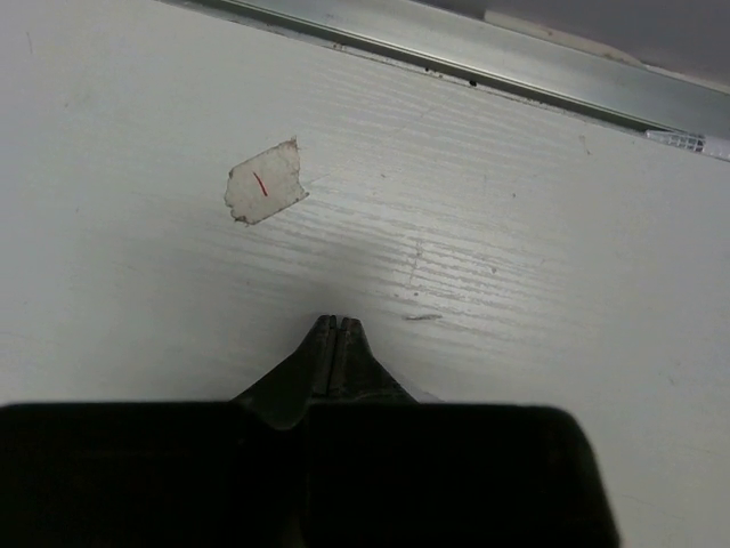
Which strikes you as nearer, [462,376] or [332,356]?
[332,356]

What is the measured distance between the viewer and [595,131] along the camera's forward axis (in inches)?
5.89

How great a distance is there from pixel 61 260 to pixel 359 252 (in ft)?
0.322

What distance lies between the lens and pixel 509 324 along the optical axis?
0.150m

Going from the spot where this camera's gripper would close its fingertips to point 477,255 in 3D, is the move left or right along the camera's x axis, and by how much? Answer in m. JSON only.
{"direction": "right", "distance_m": 0.046}

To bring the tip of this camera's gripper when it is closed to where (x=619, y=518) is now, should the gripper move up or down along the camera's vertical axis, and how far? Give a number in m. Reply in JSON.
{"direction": "down", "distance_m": 0.065}

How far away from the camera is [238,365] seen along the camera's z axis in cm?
14.8

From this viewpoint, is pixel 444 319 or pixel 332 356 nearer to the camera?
pixel 332 356

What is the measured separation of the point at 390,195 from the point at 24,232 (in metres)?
0.121

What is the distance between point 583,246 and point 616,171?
2.7 cm

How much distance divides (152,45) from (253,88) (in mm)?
36

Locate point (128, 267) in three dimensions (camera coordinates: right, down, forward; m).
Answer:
(-0.075, -0.003, 0.146)

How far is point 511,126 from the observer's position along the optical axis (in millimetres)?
148

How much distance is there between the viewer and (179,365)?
0.483 ft

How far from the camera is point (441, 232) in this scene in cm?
14.9

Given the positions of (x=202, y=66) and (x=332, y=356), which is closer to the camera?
(x=332, y=356)

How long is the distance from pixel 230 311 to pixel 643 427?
14.5 cm

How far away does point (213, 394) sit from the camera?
0.147 m

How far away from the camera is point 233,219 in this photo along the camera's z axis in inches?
5.78

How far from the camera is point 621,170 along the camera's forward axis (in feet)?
0.491

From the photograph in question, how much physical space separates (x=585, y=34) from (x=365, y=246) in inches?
4.05

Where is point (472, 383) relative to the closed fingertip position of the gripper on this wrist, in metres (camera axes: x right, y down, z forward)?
(0.044, 0.018, 0.000)

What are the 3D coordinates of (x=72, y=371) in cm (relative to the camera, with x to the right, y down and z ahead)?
(-9.4, 3.1, 14.6)

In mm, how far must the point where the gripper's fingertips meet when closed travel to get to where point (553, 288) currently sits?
73

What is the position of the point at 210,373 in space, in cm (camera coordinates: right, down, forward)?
(-4.8, 3.1, 14.7)
